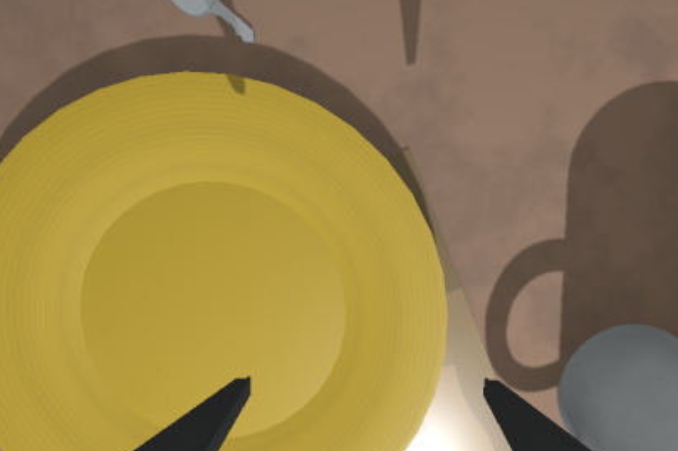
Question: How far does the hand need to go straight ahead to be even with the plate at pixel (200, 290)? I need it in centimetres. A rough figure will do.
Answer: 9 cm

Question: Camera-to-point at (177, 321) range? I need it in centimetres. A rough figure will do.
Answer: 20 cm

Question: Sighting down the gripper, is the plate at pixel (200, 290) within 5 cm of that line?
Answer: no

